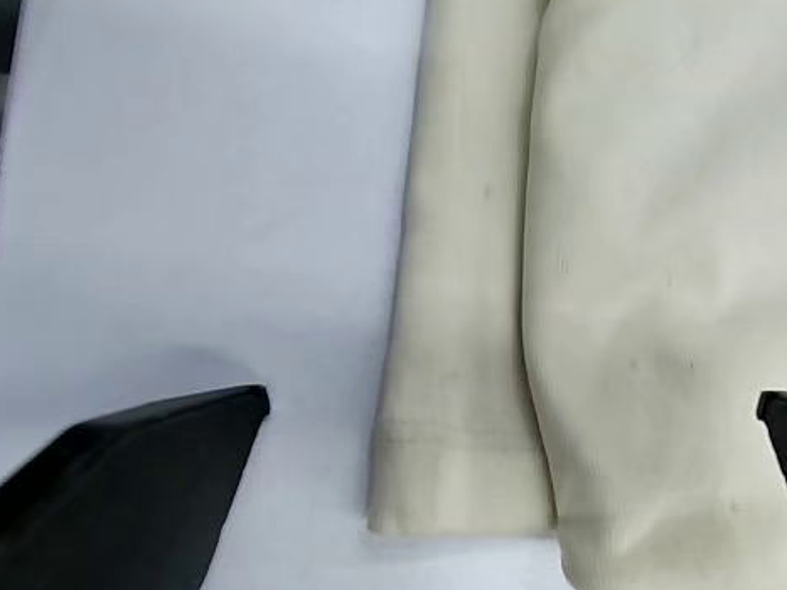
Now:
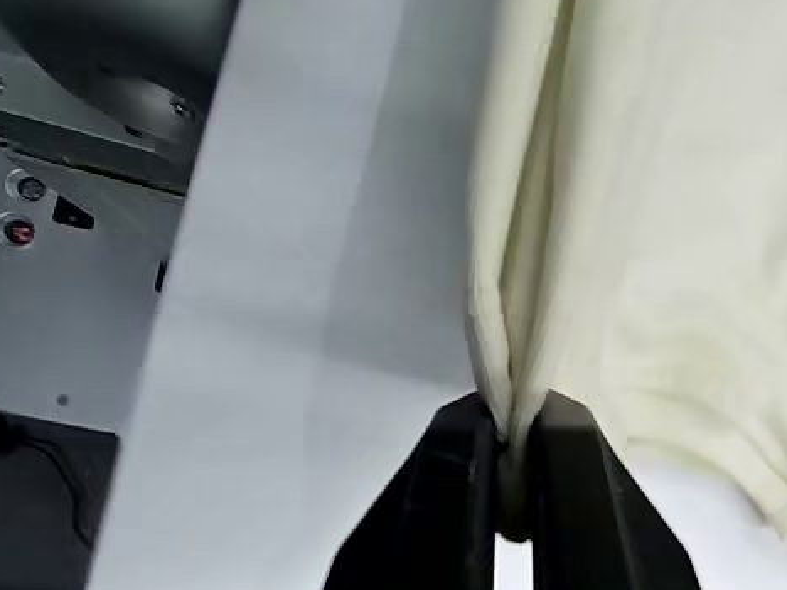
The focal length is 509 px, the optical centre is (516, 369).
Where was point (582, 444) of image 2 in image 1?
on the gripper
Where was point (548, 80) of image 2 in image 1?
moved
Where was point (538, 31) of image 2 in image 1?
moved
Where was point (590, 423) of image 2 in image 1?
on the gripper
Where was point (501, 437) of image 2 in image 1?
on the gripper
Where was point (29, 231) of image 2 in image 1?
out of view
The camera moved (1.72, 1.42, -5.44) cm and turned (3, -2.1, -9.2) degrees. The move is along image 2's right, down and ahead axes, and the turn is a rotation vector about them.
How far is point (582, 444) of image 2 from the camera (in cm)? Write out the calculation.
Same point in image 1: it moves with the camera, so can't triangulate
Depth ~ 7.3 cm
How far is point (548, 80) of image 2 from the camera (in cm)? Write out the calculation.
Same point in image 1: it moved, so can't triangulate
Depth ~ 8.5 cm
